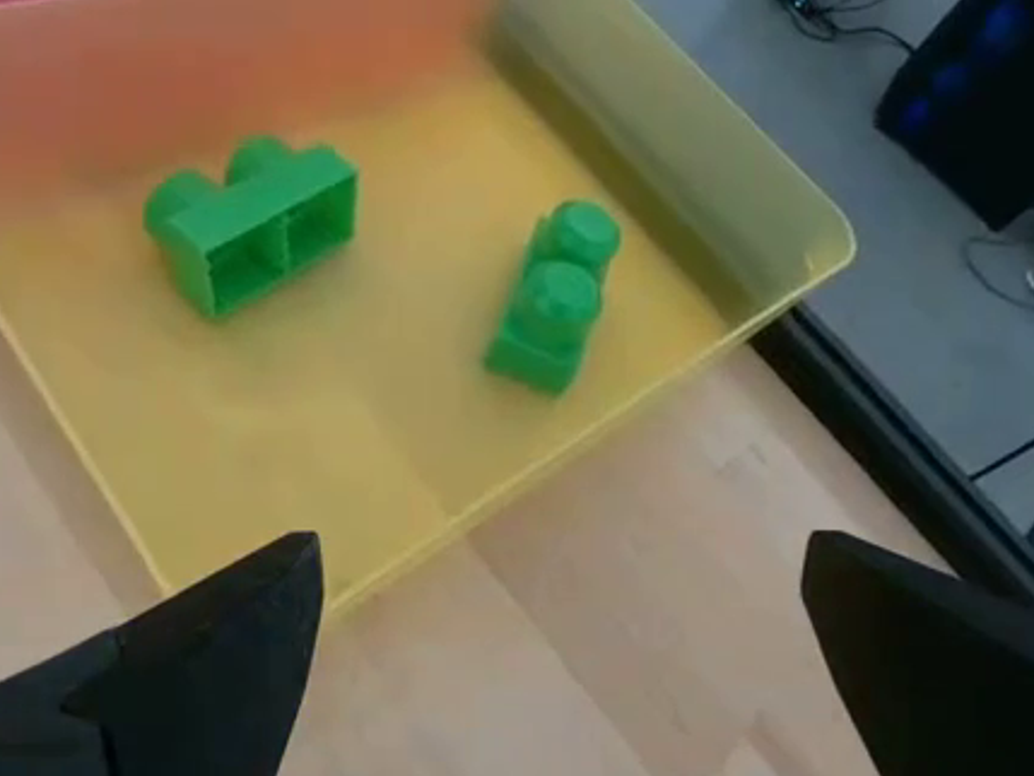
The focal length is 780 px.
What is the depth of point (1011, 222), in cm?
203.2
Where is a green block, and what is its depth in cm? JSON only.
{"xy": [239, 232], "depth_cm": 23.4}
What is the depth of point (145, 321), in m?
0.248
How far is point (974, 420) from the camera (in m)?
1.642
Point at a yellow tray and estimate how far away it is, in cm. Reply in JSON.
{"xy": [304, 415], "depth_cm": 25.0}
